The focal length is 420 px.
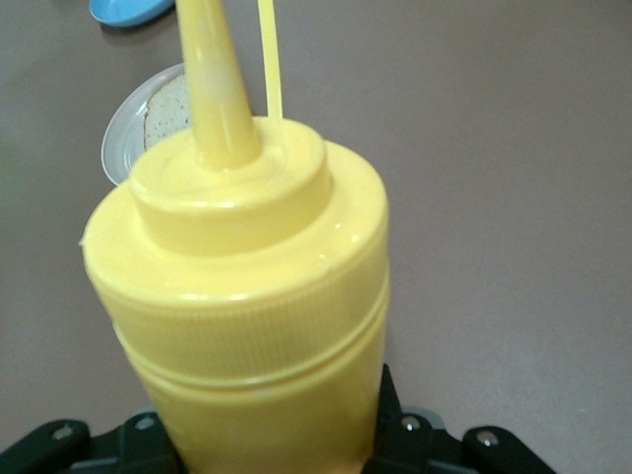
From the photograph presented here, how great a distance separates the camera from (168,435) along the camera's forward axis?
0.110 metres

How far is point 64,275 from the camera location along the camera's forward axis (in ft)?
1.629

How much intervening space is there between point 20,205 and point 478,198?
588 millimetres

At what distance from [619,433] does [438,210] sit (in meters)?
0.207

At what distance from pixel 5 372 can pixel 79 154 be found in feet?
0.953

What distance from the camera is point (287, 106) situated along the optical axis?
1.640 ft

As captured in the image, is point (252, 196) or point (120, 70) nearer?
point (252, 196)

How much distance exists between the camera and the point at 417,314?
0.346 metres

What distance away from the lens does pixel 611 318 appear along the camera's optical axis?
0.979ft

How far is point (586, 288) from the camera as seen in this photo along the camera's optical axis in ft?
1.025

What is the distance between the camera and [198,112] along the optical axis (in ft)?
0.242

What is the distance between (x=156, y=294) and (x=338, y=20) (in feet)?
1.833

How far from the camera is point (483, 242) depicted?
1.161 ft

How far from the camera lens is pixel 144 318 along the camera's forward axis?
6.8 cm

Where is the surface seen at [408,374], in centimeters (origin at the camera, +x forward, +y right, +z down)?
(32.8, 7.2, 10.7)

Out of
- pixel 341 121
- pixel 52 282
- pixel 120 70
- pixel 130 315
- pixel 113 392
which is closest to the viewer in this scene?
pixel 130 315

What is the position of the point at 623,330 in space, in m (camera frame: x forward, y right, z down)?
(0.293, 0.220, 0.067)

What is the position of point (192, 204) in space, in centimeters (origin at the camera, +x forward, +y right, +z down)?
(6.8, -2.0, -0.5)

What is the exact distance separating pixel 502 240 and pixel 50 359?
465 mm

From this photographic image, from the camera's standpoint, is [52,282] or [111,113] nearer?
[52,282]

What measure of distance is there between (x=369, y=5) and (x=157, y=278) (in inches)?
22.16

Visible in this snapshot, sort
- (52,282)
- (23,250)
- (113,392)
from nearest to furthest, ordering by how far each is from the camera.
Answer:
(113,392) < (52,282) < (23,250)

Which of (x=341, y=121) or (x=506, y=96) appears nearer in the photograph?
(x=506, y=96)
